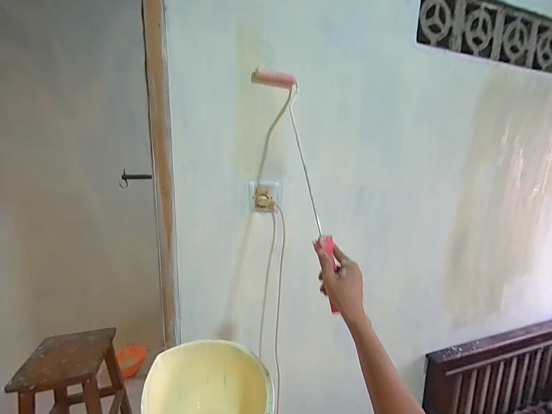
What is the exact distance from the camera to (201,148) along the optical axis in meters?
0.642

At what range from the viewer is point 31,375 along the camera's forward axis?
1018 mm

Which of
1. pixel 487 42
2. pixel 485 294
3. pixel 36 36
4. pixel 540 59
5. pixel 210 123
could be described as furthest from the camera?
pixel 36 36

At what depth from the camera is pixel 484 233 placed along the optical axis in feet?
3.679

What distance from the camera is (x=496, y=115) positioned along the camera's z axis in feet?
3.256

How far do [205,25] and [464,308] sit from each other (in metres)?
1.488

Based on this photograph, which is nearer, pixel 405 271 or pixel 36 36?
pixel 405 271

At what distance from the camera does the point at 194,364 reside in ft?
1.837

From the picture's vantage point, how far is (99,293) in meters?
2.106

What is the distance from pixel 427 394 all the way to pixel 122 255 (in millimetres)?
2297

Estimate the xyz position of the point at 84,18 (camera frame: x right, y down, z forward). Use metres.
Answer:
(-1.137, -1.118, 1.539)

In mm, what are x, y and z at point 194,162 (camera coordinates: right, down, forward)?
(-205, -113, 646)

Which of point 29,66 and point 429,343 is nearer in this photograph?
point 429,343

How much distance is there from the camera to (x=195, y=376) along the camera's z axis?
0.559 m

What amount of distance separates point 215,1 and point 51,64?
1.655m

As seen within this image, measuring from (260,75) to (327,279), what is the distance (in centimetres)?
52.5

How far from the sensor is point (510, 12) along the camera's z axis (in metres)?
0.898

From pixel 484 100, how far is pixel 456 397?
4.394 feet

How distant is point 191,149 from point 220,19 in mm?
310

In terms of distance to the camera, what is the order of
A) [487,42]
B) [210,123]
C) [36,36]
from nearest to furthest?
1. [210,123]
2. [487,42]
3. [36,36]

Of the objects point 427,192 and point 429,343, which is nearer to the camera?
point 427,192

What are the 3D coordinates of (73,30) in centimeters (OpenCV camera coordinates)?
(-120.8, -105.5, 154.6)

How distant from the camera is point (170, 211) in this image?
651mm
